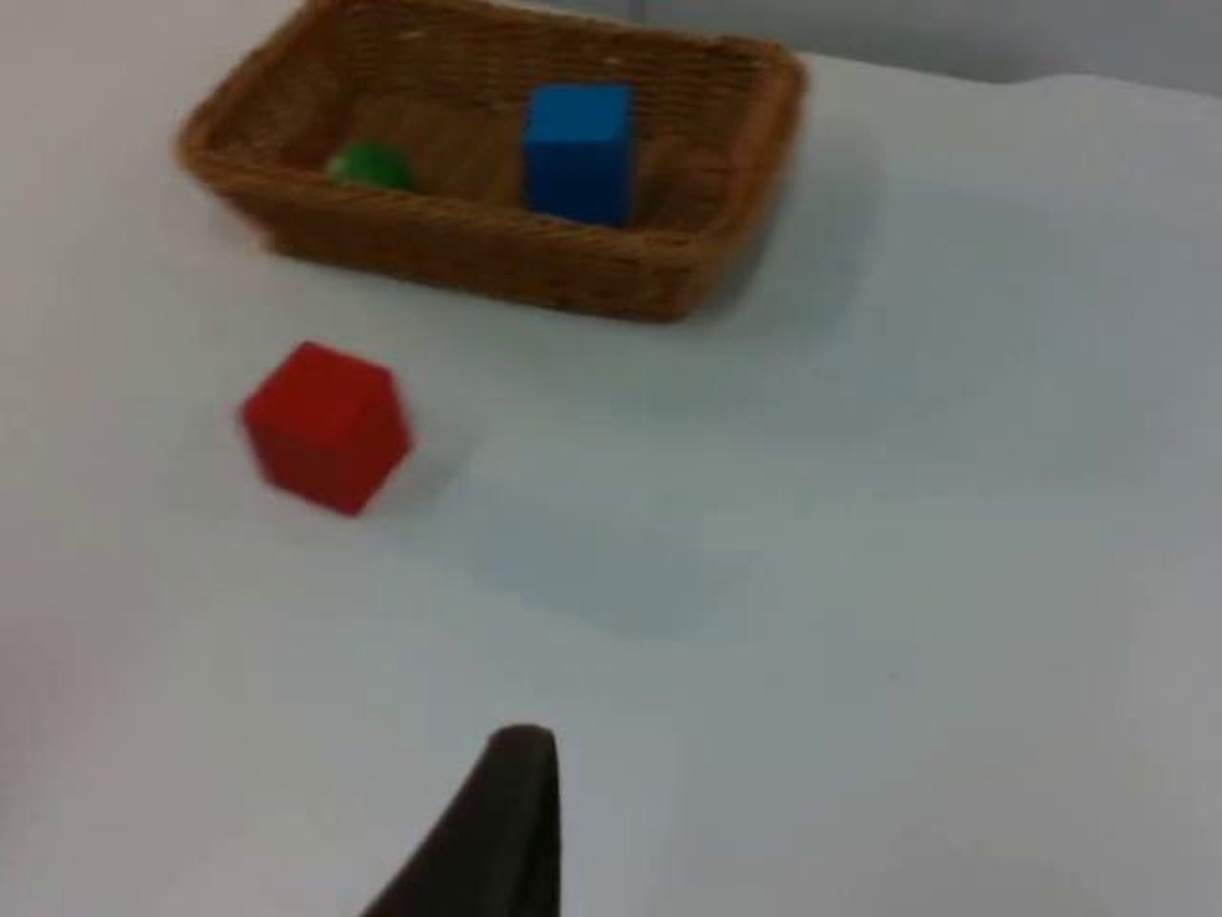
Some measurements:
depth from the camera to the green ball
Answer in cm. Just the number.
57.5
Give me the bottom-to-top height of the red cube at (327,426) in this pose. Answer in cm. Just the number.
4.8
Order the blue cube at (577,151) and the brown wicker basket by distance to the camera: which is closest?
blue cube
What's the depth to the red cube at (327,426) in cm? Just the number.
46.7
